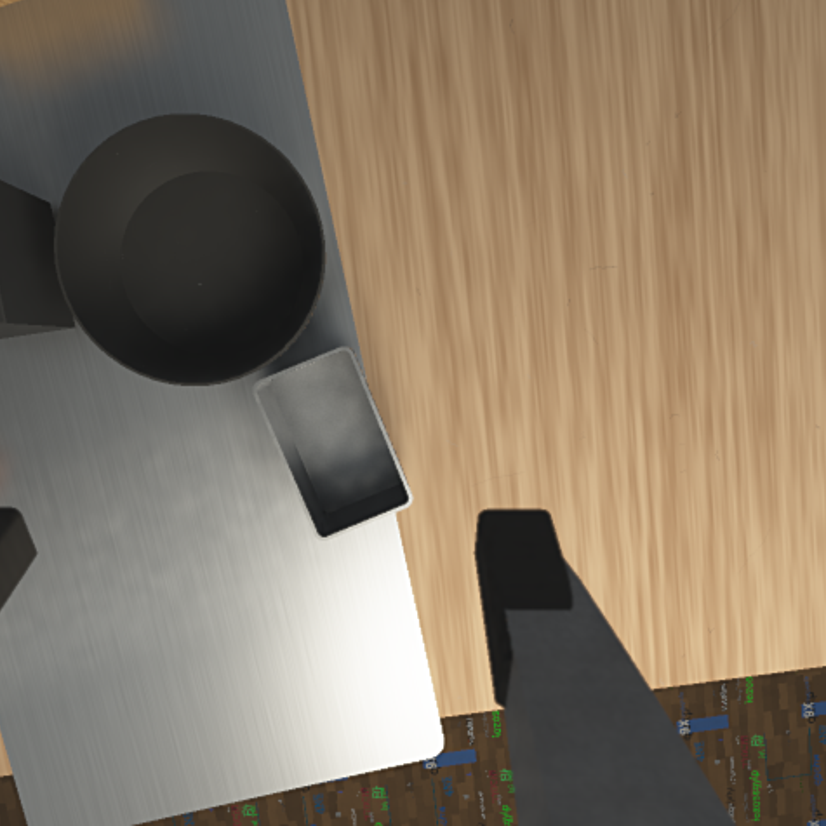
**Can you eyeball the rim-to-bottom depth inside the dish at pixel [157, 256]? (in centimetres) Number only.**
4

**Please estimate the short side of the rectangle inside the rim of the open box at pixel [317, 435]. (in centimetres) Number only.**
4

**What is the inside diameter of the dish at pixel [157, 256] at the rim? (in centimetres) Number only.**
11

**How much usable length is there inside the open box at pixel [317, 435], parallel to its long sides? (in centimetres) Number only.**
7

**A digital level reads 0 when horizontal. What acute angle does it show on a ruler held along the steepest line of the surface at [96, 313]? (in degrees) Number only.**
78

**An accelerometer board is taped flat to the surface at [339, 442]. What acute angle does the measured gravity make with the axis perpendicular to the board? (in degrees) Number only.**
0

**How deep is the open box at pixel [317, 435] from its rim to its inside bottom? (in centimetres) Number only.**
4

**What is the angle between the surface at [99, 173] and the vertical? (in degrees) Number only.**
8

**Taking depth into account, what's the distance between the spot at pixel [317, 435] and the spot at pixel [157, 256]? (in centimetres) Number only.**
11

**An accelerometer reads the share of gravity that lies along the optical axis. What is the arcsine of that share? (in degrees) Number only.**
82

